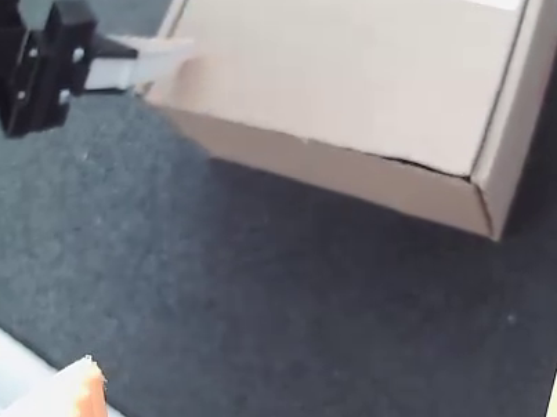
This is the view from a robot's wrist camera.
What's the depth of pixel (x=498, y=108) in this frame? 30.0cm
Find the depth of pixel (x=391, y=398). 36.0cm
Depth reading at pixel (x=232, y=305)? 40.3cm
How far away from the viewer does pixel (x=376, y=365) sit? 36.8cm
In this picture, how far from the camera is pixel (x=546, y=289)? 34.9cm
